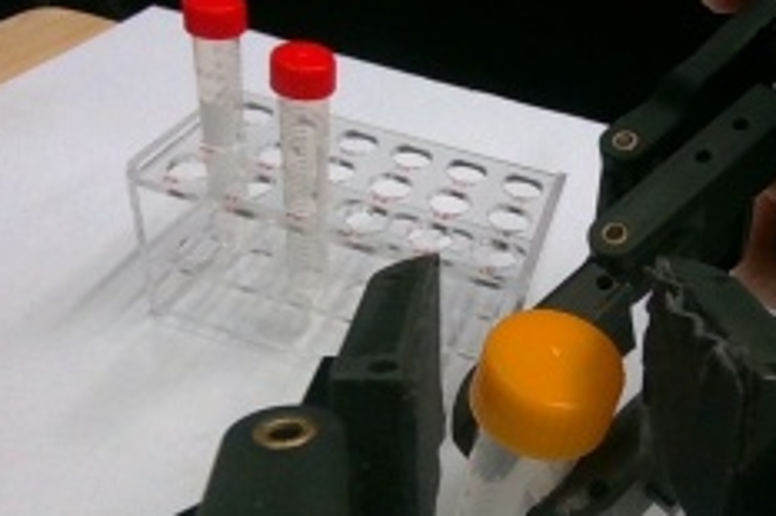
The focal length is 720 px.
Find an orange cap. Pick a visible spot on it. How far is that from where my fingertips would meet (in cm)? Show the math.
Where the fingertips would meet: at (546, 335), depth ≈ 11.2 cm
Orange cap: at (551, 374), depth ≈ 10.0 cm
Forward = object depth − fingertip depth = 10.0 − 11.2 = -1.2 cm
Right of the fingertips ≈ -0.1 cm
Down from the fingertips ≈ 0.5 cm
Distance = √(forward² + right² + down²) = √((-1.2)² + (-0.1)² + 0.5²) = 1.3 cm
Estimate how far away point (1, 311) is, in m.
0.294
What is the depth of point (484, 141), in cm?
45.5
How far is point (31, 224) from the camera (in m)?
0.336
